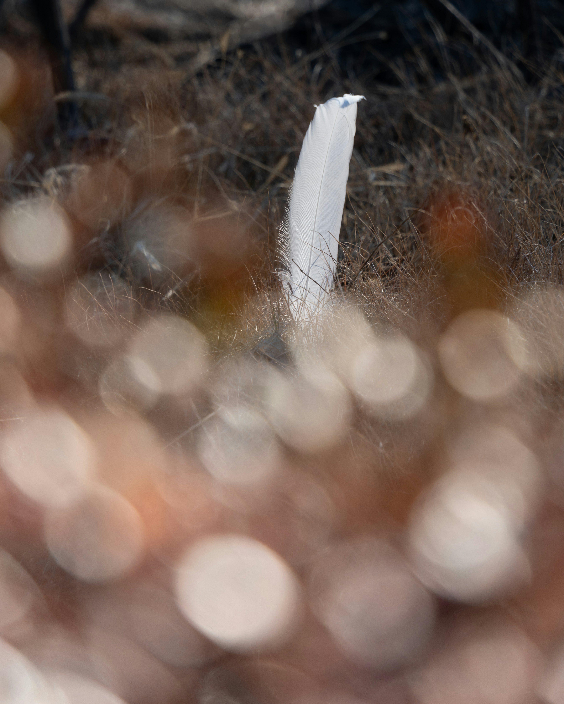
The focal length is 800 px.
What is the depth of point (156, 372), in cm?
52.2
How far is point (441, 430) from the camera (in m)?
0.405
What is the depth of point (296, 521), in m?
0.398
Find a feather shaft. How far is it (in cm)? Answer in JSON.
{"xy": [317, 207], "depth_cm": 61.6}
